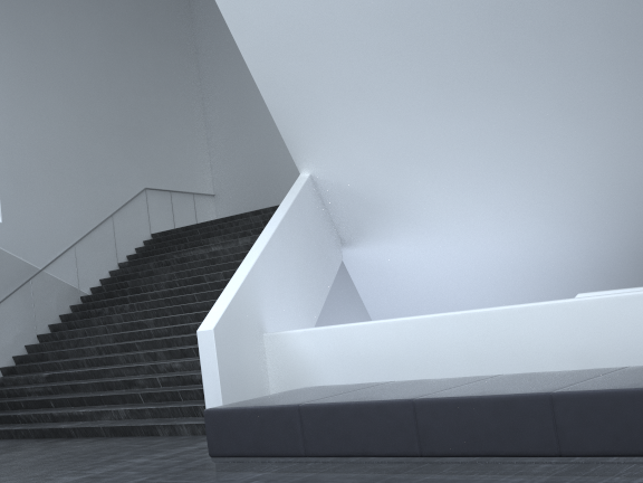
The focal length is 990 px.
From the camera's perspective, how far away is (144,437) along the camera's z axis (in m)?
12.7

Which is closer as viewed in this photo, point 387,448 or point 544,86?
point 387,448

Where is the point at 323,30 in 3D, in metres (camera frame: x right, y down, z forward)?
(0.02, -3.00, 14.02)

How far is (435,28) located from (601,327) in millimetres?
4516

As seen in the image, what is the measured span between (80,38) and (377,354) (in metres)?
12.6

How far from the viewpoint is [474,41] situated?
1280 centimetres

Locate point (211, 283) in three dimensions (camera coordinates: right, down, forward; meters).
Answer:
(-1.95, 0.74, 17.49)

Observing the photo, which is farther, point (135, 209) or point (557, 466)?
point (135, 209)

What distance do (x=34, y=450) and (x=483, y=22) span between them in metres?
7.95

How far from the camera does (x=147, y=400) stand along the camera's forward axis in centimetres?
1383

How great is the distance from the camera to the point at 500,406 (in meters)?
7.24

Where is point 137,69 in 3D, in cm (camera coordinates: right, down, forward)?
(-449, -419, 2382)

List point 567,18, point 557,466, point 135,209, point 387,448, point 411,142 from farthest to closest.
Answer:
point 135,209
point 411,142
point 567,18
point 387,448
point 557,466

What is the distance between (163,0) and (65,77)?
17.7 ft

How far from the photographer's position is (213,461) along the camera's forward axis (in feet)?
29.8

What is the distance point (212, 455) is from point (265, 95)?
327 inches

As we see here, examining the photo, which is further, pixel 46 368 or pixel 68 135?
pixel 68 135

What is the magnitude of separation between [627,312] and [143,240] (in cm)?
1443

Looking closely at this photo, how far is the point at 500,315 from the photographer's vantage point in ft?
37.7

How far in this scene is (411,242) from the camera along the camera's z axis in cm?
1802

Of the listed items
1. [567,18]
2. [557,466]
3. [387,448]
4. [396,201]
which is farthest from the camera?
[396,201]

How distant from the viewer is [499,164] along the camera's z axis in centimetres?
1483

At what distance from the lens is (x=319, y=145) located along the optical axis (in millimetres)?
16688
